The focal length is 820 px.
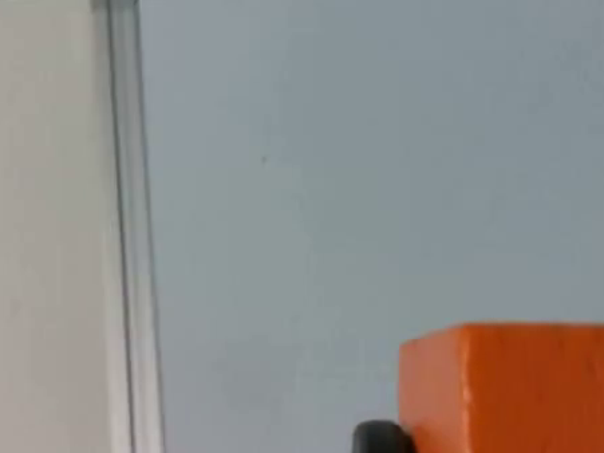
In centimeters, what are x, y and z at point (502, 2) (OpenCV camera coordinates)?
(8.6, -9.6, 36.0)

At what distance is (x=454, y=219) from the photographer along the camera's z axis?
331 mm

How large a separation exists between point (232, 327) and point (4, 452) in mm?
97

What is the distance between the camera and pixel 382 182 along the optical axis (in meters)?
0.33

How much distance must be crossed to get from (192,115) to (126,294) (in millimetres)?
79

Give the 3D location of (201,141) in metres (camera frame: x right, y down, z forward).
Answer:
(-0.041, -0.035, 0.336)

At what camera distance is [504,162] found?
339 millimetres

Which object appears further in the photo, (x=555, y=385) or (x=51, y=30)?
(x=51, y=30)

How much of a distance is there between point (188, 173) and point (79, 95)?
57 millimetres

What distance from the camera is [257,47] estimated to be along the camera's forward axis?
0.35 m

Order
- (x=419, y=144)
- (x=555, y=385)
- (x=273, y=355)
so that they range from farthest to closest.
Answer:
1. (x=419, y=144)
2. (x=273, y=355)
3. (x=555, y=385)

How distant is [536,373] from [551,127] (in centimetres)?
27.4

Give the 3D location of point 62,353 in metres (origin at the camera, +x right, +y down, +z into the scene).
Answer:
(-0.093, 0.049, 0.317)

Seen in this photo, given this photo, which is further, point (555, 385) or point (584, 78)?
point (584, 78)

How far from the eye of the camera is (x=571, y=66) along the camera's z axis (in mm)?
353

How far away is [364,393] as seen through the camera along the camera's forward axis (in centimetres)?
31.0

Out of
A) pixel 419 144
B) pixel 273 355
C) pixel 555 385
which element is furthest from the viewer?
pixel 419 144

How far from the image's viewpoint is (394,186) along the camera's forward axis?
0.33 metres

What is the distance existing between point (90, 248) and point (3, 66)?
0.09 metres

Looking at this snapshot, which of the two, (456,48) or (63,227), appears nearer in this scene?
(63,227)

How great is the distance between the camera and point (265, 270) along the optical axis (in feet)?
1.06

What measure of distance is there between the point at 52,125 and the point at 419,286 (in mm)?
165

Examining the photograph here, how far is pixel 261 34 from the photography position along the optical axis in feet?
1.15
